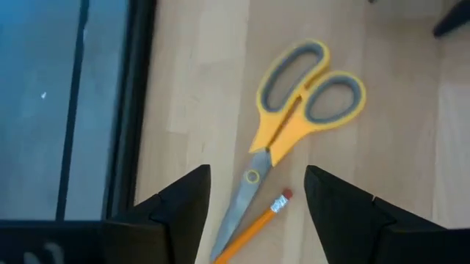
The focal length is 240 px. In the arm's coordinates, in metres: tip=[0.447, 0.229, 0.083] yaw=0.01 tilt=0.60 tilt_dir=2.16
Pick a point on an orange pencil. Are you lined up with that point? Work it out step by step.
Orange pencil: at (280, 202)
Going straight down, the gripper lands at: (287, 172)
Offset right in the image ≈ -0.005 m
Offset up in the image ≈ -0.022 m
Image right, in the arm's axes = (cos(yaw), sin(yaw)) = (cos(0.01), sin(0.01)) = (1.000, 0.010)
Image up, in the arm's axes = (-sin(yaw), cos(yaw)) = (-0.010, 1.000)
Move = offset right × image right + offset up × image up = -0.005 × (1.000, 0.010) + (-0.022) × (-0.010, 1.000) = (-0.005, -0.022) m
New position = tip + move = (0.447, 0.229) + (-0.005, -0.022) = (0.442, 0.207) m
Length of the move = √((-0.005)² + (-0.022)²) = 0.023 m
Lined up (within 0.02 m)? 0.023 ≥ 0.02, so no
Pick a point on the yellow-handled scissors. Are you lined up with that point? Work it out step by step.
Yellow-handled scissors: at (288, 122)
Going straight down, the gripper lands at: (287, 172)
Offset right in the image ≈ 0.003 m
Offset up in the image ≈ 0.039 m
Image right, in the arm's axes = (cos(yaw), sin(yaw)) = (cos(0.01), sin(0.01)) = (1.000, 0.010)
Image up, in the arm's axes = (-sin(yaw), cos(yaw)) = (-0.010, 1.000)
Move = offset right × image right + offset up × image up = 0.003 × (1.000, 0.010) + 0.039 × (-0.010, 1.000) = (0.003, 0.039) m
New position = tip + move = (0.447, 0.229) + (0.003, 0.039) = (0.450, 0.268) m
Length of the move = √(0.003² + 0.039²) = 0.039 m
Lined up (within 0.02 m)? 0.039 ≥ 0.02, so no
